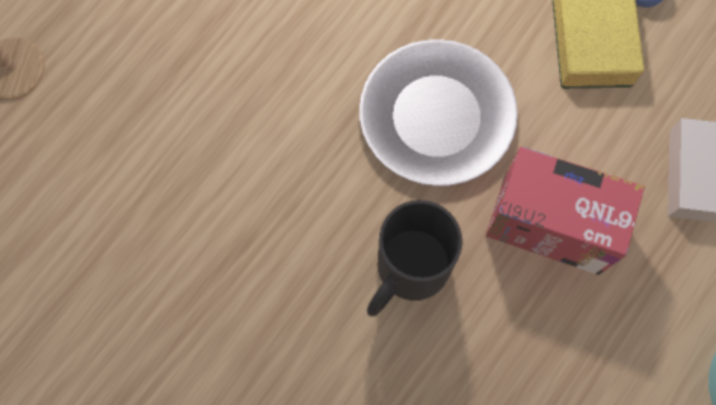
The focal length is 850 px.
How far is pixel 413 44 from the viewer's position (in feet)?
2.852

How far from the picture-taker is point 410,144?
0.856 metres

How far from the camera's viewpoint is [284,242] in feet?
2.735

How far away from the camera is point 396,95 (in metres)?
0.868

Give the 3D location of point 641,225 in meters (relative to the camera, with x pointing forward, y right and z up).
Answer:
(0.836, 0.271, -0.022)

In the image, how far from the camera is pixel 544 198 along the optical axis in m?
0.750

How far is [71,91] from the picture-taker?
87.9cm

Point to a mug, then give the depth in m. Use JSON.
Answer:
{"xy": [416, 253], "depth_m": 0.826}

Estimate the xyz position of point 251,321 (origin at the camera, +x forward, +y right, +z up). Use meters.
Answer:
(0.813, -0.103, -0.114)

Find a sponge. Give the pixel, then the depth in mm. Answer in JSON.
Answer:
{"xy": [597, 30], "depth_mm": 848}

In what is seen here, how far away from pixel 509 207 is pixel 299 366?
0.805 feet

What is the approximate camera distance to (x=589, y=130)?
86.2 centimetres

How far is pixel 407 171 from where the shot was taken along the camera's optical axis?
83.5 centimetres
